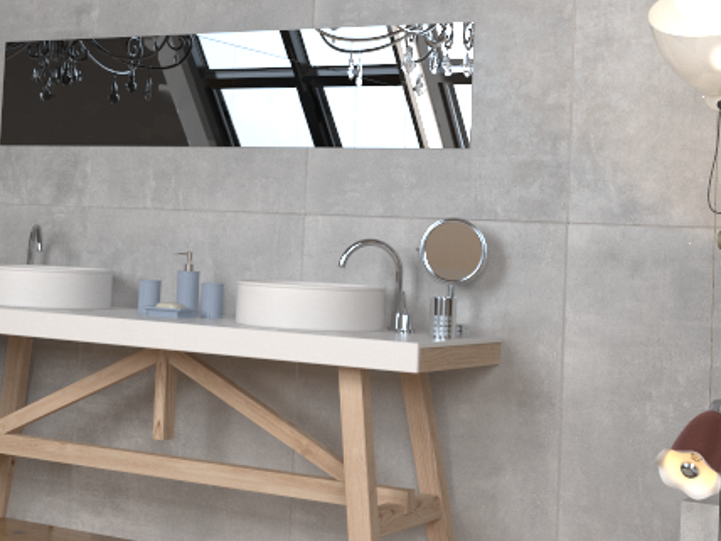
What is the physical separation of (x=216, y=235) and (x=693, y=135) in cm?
158

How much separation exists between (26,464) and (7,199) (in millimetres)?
937

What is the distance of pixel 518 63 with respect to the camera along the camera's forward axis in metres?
4.39

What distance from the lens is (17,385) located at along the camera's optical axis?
204 inches

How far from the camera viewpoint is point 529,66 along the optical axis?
4.38m

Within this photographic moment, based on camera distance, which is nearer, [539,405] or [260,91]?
[539,405]

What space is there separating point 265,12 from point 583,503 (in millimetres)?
1815

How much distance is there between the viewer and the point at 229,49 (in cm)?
485

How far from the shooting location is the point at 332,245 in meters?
4.67

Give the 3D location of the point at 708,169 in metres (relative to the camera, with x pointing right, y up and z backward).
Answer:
(0.94, 0.28, -4.13)

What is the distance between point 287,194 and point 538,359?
0.97 metres

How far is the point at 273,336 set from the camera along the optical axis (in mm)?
4110

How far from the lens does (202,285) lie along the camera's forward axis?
15.3ft

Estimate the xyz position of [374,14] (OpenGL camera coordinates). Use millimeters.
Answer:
(45, 795, -4612)

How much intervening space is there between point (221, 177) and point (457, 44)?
3.03ft

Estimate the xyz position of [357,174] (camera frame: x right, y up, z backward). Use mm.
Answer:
(-8, 298, -4635)

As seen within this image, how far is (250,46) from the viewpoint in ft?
15.8

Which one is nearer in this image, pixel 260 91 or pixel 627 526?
pixel 627 526

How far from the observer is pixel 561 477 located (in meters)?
4.33

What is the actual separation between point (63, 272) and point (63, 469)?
0.83 meters
